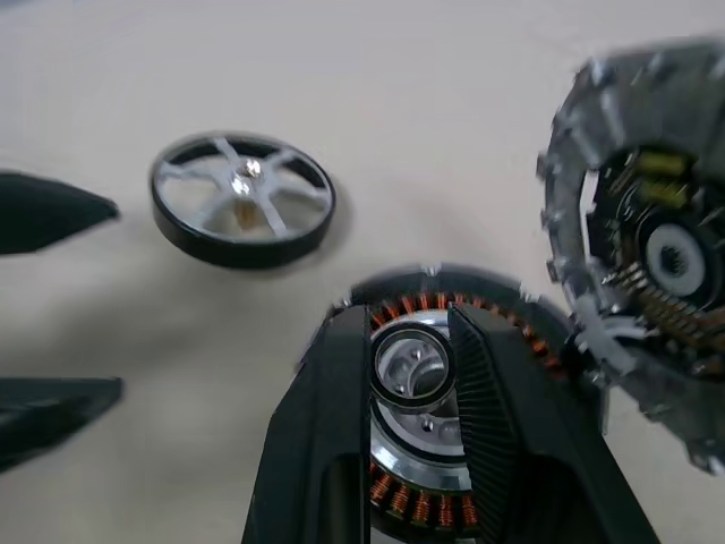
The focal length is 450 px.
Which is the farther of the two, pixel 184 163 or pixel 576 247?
pixel 184 163

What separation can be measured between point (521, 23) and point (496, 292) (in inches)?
10.49

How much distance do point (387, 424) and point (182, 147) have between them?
163 mm

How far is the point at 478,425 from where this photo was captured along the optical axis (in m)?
0.074

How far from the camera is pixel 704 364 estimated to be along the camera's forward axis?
0.316 feet

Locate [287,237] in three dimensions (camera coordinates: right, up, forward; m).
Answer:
(-0.030, 0.015, 0.190)

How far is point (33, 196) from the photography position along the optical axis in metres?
0.139

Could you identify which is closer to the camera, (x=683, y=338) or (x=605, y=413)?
(x=683, y=338)

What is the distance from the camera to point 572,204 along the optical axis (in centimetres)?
12.6

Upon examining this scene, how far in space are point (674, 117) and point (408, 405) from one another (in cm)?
9.6

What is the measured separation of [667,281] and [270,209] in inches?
5.85

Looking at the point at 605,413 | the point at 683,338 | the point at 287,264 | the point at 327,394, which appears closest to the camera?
the point at 327,394

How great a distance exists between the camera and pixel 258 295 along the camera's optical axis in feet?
0.637

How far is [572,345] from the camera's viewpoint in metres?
0.141

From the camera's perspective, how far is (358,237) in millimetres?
212

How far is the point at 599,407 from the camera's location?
0.126 metres

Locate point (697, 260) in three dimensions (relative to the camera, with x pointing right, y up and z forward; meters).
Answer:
(0.070, 0.002, 0.092)
